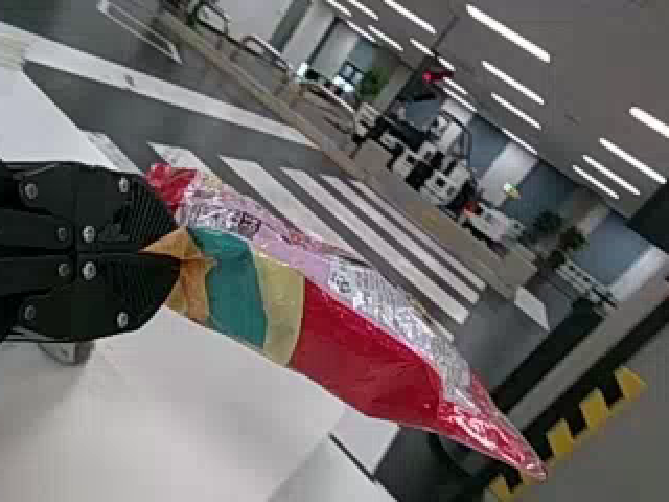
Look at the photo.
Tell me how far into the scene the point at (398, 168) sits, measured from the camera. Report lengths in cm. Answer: 922.2 cm
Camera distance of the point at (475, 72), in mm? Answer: 9031 mm
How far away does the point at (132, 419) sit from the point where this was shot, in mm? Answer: 346 mm
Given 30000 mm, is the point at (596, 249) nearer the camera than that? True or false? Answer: True
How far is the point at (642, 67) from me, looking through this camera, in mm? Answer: 4244 mm
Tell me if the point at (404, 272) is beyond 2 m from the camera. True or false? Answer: True
